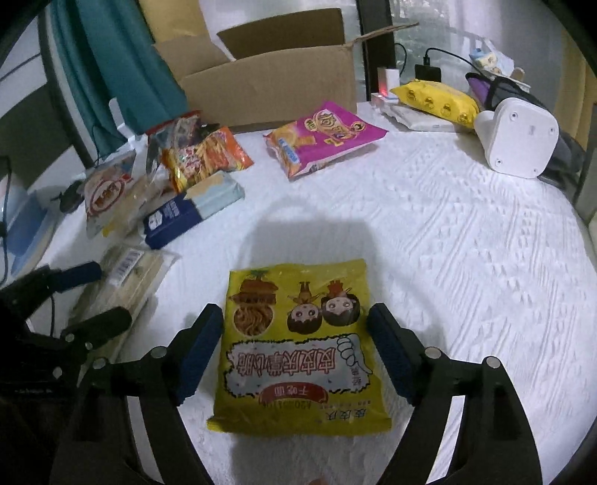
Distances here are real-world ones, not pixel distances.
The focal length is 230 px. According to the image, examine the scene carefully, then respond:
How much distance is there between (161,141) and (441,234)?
0.338m

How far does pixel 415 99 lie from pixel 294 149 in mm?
219

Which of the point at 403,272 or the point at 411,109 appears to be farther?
the point at 411,109

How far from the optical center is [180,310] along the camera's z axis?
0.148 m

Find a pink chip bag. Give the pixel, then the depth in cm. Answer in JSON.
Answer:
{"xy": [325, 138], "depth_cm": 22.5}

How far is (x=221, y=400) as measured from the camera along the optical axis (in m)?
0.093

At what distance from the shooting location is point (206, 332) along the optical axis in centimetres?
9.1

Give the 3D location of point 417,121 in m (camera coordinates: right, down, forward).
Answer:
(0.171, -0.172, 0.258)

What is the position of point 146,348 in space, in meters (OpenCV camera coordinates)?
(-0.109, 0.076, 0.130)

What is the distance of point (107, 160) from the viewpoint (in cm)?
45.0

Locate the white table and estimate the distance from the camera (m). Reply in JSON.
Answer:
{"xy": [466, 261], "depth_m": 0.129}

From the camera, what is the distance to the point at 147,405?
44 millimetres

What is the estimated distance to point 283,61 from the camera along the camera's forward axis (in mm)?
240

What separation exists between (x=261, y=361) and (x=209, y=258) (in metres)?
0.099

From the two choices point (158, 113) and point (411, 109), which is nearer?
point (411, 109)

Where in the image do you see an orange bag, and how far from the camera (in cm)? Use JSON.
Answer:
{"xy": [209, 157], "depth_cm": 23.4}

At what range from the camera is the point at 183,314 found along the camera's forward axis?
0.146 m

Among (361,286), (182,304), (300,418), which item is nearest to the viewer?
(300,418)

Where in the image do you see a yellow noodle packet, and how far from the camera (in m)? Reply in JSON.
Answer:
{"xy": [302, 351], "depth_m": 0.108}

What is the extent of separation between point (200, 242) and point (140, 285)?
6.6cm

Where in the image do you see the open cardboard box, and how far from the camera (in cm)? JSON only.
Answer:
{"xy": [276, 86], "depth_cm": 27.0}

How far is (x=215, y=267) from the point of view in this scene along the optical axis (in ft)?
0.554

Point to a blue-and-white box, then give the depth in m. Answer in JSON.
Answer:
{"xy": [190, 209], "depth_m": 0.197}
